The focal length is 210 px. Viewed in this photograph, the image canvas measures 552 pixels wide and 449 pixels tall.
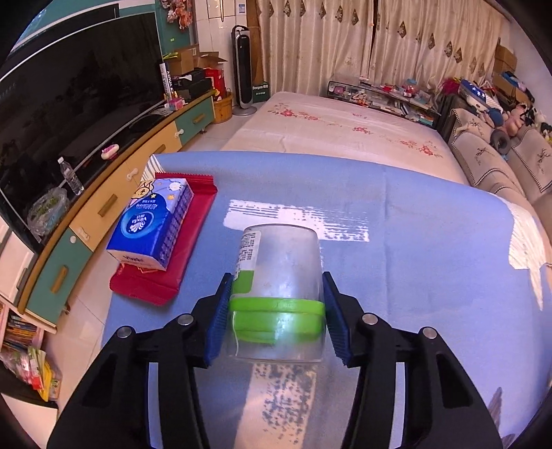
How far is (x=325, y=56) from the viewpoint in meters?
1.717

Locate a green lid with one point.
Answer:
(278,321)

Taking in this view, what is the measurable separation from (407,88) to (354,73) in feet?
2.062

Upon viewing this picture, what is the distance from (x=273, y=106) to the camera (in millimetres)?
1631

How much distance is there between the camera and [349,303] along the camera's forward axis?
0.086 metres

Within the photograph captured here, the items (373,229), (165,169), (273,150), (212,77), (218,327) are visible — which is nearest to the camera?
(218,327)

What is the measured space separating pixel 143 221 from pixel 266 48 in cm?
257.0

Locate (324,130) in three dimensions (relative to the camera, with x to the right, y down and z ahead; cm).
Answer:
(35.2, -67.0, 133.3)

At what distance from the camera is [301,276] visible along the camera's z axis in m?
0.097

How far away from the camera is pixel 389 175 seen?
0.184 metres

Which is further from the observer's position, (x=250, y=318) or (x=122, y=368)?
(x=250, y=318)

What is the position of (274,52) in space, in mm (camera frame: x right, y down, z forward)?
(2, -1956, 1773)

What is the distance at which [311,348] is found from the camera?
0.083 metres

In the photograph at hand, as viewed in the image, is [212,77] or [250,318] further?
[212,77]

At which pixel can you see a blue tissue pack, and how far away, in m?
[152,225], 0.136 m

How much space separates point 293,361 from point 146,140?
1402mm

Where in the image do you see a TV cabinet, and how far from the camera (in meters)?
[104,204], 0.877 meters

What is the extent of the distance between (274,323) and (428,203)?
18.7cm

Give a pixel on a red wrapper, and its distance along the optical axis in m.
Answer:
(179,256), 0.147 m

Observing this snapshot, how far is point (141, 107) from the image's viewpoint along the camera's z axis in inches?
45.35

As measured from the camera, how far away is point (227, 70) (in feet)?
5.354

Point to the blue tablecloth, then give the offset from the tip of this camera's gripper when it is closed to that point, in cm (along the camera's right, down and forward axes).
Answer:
[414, 262], offset (11.3, -0.7, 1.2)

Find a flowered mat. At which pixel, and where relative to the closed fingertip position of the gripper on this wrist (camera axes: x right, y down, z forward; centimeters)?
(344, 128), offset (51.8, -76.0, 124.0)
